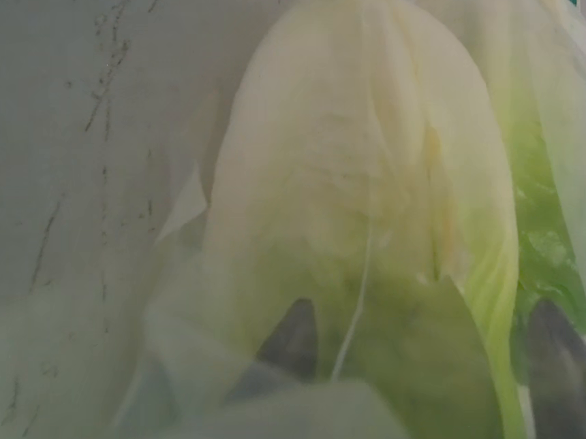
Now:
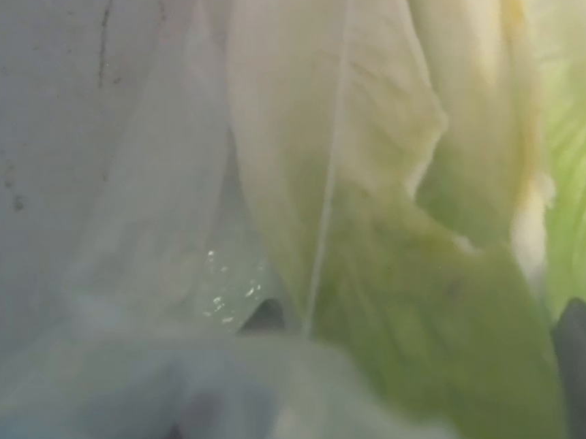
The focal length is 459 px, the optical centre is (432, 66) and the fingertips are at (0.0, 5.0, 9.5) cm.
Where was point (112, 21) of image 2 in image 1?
[55, 226]
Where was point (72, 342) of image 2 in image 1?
out of view
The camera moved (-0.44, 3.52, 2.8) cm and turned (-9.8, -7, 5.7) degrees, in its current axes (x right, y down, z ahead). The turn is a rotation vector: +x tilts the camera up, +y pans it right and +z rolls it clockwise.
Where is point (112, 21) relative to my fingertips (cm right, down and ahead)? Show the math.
Match in image 1: (55, 226)
Lens distortion: small, but non-square pixels can throw off triangulation
Depth by eye ~ 10.5 cm
Right of the camera = (x - centre x) * depth / focal length = (112 - 432) * 10.5 / 459 = -7.3 cm
Down from the camera = (y - centre y) * depth / focal length = (21 - 66) * 10.5 / 459 = -1.0 cm
Offset = (right, down, depth) - fingertips = (-7.3, -1.0, 10.5) - (0.0, 5.0, 9.5) = (-7.3, -6.0, 1.0) cm
If I closed now, would that point be between the fingertips? no
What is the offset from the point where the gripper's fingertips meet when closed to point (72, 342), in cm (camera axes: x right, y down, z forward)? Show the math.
Match in image 1: out of view, so can't triangulate
Depth by eye ~ 9.8 cm
Right of the camera ~ -7.7 cm
Down from the camera ~ 5.5 cm
Offset = (right, down, depth) - fingertips = (-7.7, 5.5, 9.8) - (0.0, 5.0, 9.5) = (-7.7, 0.5, 0.3) cm
If I closed now, would that point be between the fingertips? no
